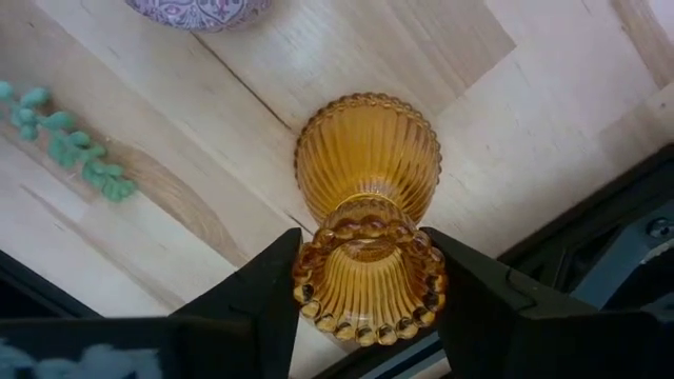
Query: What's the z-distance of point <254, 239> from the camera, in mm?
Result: 187 mm
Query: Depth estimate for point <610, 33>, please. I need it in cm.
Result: 13.4 cm
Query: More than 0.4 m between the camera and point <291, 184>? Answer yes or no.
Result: No
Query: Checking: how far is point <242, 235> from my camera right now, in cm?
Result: 18.6 cm
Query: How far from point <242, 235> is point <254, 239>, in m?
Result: 0.007 m
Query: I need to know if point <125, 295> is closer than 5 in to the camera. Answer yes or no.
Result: No
